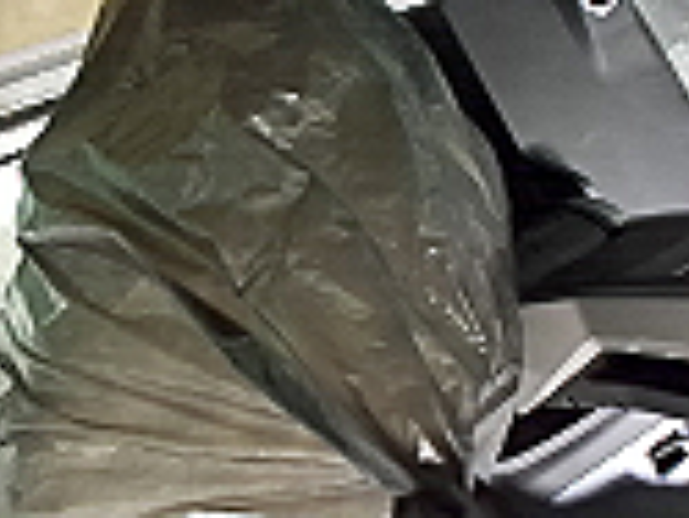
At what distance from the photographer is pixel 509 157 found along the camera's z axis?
1.632 feet

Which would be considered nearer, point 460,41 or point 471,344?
point 471,344

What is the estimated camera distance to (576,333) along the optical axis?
0.860 ft

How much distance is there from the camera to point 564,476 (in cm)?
43.1

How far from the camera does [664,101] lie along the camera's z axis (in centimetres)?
54.9

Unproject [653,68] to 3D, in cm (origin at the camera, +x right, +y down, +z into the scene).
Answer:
(34.1, -21.1, 55.4)

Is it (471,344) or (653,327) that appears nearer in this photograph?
(471,344)

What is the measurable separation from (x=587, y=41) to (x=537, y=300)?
0.400 m

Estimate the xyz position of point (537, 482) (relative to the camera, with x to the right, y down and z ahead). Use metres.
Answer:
(0.161, 0.187, 0.418)

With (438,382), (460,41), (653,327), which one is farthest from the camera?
(460,41)

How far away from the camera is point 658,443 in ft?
1.511

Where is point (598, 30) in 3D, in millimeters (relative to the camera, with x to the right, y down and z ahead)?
(276, -250, 545)

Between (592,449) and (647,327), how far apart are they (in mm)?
258

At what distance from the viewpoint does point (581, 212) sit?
1.349 ft

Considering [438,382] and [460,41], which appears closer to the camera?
[438,382]

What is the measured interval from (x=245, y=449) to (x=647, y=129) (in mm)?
564

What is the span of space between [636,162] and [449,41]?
0.767 ft

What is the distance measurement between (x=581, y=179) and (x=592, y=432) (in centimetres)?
22.5

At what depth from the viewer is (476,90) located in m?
0.506

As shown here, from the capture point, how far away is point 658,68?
555 mm

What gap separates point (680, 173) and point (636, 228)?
24.6 cm

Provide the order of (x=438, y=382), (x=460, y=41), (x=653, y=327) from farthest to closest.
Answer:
(x=460, y=41), (x=653, y=327), (x=438, y=382)

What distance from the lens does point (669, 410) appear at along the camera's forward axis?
0.805 ft
